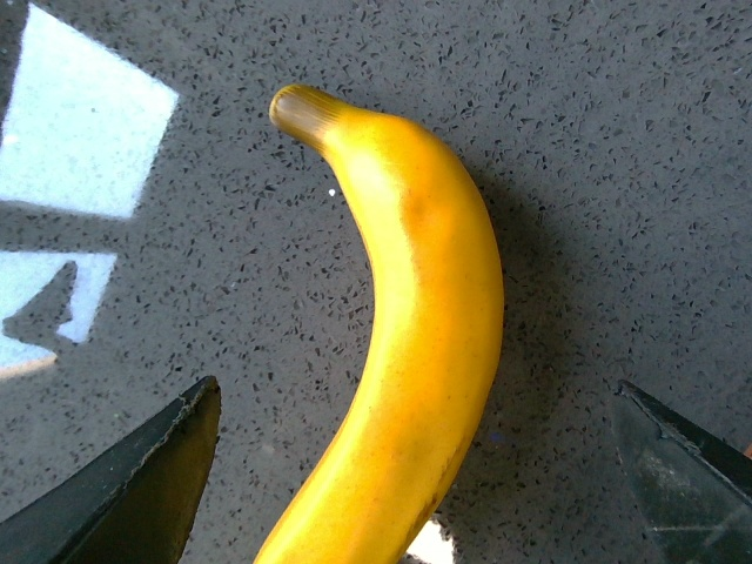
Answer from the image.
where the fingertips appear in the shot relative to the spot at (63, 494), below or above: above
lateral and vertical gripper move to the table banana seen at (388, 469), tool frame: left 0.5 cm; down 4.1 cm
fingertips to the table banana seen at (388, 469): 4.3 cm
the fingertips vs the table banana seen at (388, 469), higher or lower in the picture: higher
